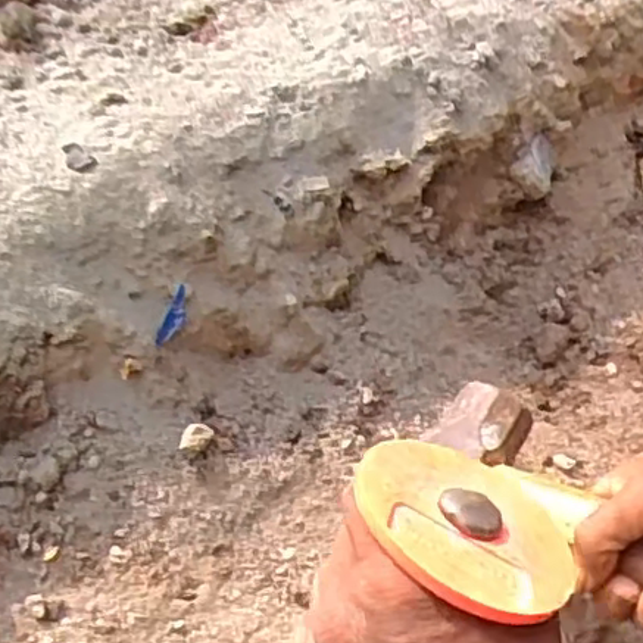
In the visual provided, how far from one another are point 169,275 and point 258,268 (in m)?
0.060

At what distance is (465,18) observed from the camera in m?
0.669

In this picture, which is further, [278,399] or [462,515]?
[278,399]

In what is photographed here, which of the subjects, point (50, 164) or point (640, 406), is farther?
point (640, 406)

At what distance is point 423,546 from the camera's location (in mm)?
261

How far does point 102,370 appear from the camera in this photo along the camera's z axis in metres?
0.501

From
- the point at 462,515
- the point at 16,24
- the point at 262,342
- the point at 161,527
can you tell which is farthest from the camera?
the point at 16,24

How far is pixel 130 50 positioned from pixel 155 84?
55mm

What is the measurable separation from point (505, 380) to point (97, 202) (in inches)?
12.28

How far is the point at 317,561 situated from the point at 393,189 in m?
0.256

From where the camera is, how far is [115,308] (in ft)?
1.643

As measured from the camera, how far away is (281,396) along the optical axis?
0.561m

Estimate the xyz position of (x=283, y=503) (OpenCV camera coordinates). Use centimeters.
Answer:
(-2.3, 10.8, 52.1)

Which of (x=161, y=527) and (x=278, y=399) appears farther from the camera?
(x=278, y=399)

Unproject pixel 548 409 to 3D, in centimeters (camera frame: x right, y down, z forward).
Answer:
(16.0, 6.2, 62.2)

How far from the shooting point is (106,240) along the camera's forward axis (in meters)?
0.504

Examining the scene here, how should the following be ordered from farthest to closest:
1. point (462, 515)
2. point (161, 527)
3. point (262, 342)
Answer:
point (262, 342) → point (161, 527) → point (462, 515)

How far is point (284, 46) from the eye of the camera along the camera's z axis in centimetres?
62.2

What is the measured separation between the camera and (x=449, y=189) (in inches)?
25.14

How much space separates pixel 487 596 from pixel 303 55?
17.58 inches

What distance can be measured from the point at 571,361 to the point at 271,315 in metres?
0.245

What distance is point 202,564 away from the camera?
484mm

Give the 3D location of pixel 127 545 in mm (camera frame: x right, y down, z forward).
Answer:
(-104, 120, 477)
